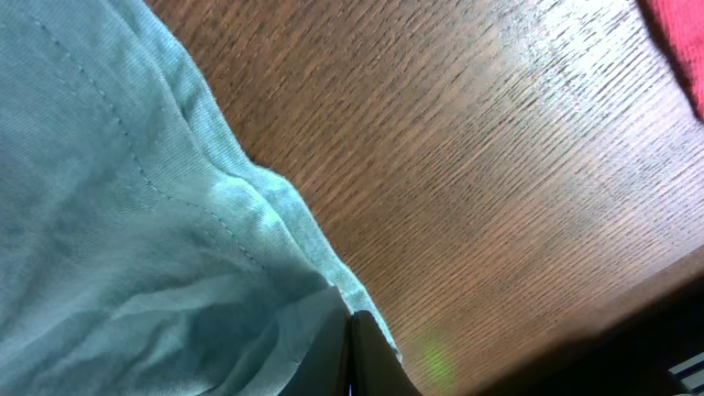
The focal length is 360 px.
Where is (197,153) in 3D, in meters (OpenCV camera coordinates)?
(-0.037, -0.011, 0.088)

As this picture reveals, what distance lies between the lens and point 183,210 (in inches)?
3.77

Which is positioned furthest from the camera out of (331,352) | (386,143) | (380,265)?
(380,265)

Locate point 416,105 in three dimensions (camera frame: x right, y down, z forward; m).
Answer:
(0.017, -0.023, 0.089)

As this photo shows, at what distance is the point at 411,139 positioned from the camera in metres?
0.09

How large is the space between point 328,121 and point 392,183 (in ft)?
0.08

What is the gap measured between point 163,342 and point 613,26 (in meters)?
0.16

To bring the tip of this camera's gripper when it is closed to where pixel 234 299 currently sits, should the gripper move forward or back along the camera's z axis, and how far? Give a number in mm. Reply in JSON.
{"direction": "forward", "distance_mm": 22}

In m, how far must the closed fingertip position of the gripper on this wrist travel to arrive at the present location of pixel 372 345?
0.03

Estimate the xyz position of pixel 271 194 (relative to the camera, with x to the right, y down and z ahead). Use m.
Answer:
(-0.021, -0.001, 0.097)

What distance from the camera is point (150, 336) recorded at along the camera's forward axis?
0.12m

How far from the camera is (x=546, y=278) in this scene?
0.13m

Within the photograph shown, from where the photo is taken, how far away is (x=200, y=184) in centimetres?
9.2

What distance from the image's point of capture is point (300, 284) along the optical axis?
0.11 meters

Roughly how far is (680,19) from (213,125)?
0.367ft

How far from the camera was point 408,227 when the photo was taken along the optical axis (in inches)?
4.32

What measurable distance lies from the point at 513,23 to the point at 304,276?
8.9 centimetres

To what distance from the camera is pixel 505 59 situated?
85mm

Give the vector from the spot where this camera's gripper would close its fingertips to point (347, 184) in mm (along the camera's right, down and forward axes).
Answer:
(0, -38, 5)

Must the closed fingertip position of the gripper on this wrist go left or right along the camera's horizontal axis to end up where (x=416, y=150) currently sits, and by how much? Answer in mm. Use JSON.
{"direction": "right", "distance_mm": 18}

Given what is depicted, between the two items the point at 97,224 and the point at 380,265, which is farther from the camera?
the point at 380,265

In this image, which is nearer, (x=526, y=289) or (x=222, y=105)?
(x=222, y=105)

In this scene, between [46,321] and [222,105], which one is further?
[46,321]

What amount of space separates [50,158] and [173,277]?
1.79 inches

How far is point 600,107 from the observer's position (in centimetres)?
9.4

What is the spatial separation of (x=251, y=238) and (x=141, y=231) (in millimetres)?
30

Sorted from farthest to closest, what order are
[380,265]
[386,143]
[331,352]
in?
[380,265]
[386,143]
[331,352]
